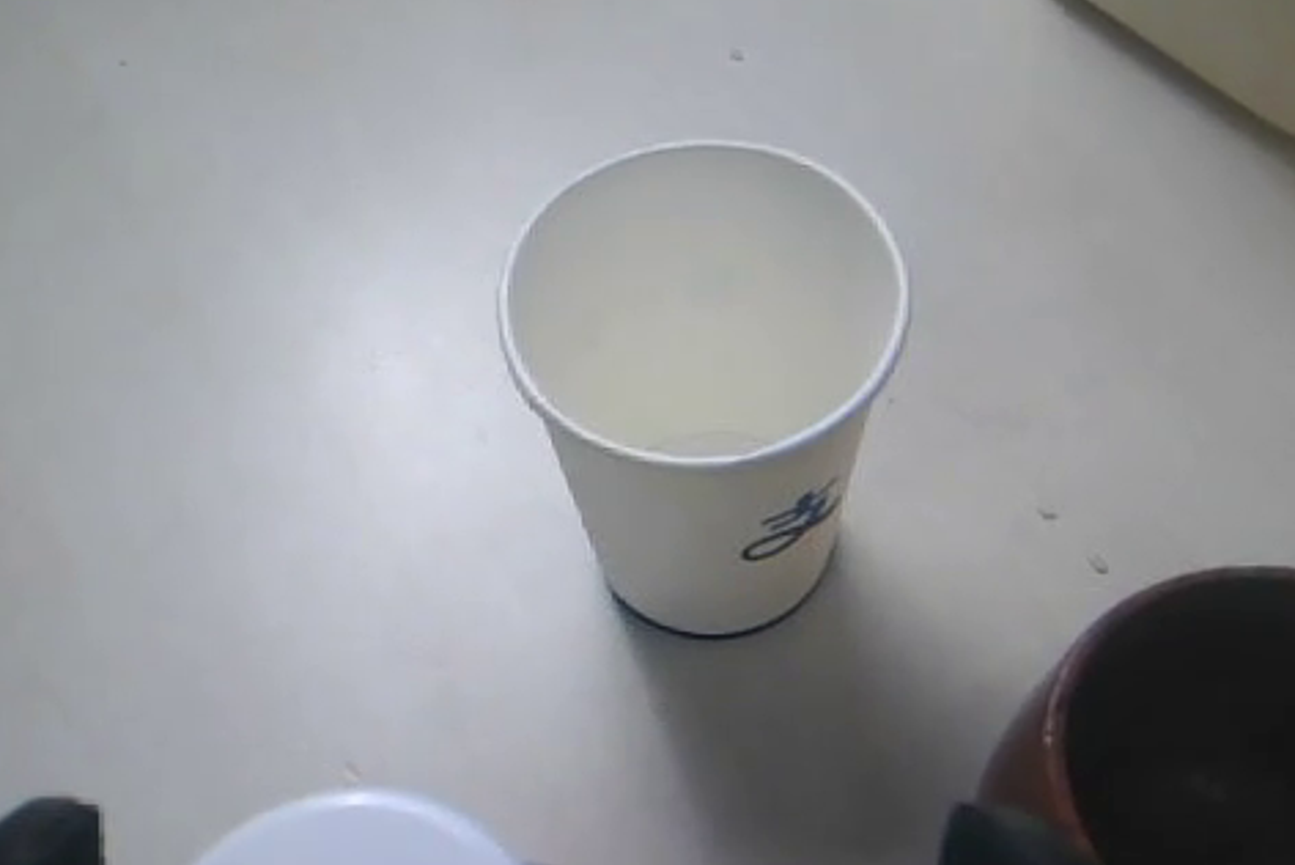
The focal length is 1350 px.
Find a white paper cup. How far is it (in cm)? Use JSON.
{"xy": [706, 303], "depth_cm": 29.0}
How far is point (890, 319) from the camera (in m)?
0.231
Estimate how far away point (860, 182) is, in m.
0.363
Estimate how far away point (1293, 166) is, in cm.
34.3
